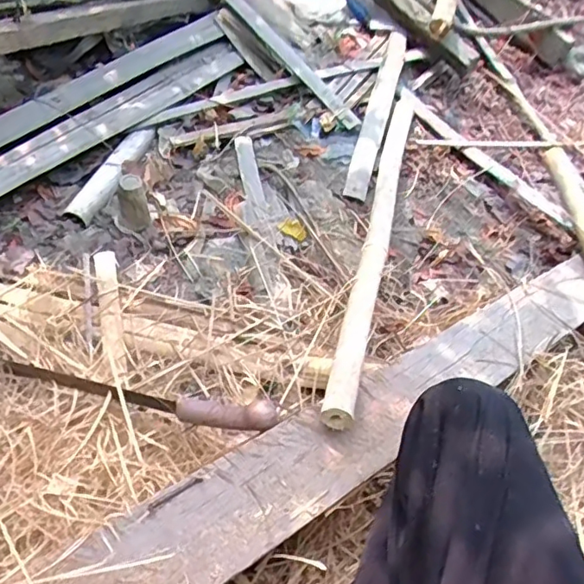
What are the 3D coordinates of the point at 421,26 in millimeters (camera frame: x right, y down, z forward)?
(346, -712, 1529)

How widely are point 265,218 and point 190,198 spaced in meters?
0.159

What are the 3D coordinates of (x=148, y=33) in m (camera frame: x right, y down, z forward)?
(-0.359, -0.645, 1.422)

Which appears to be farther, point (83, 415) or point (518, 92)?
point (518, 92)

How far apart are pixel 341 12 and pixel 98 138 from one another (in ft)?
2.862

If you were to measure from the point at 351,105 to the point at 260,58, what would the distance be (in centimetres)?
27.3

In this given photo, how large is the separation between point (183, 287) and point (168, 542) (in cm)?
44.8

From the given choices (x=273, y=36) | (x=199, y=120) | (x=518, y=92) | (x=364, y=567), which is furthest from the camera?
(x=518, y=92)

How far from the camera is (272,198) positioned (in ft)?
3.455

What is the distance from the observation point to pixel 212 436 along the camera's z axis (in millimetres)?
749

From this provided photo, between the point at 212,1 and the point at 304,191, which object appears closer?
the point at 304,191

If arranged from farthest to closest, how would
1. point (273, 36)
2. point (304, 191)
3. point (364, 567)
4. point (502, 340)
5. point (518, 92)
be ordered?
point (518, 92) → point (273, 36) → point (304, 191) → point (502, 340) → point (364, 567)

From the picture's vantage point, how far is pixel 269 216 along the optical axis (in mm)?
1006

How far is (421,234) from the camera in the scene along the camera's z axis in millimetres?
1072

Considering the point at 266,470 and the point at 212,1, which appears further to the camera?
the point at 212,1

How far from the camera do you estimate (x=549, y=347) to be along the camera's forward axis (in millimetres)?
825

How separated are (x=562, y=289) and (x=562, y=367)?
13.7cm

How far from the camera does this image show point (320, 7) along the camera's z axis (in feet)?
5.115

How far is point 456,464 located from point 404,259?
0.571 meters

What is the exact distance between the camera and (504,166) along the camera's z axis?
122.7 cm

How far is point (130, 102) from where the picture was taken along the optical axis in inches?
45.37

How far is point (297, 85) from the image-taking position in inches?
49.93

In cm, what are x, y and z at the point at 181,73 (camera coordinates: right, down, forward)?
(-24.4, -48.5, 126.3)
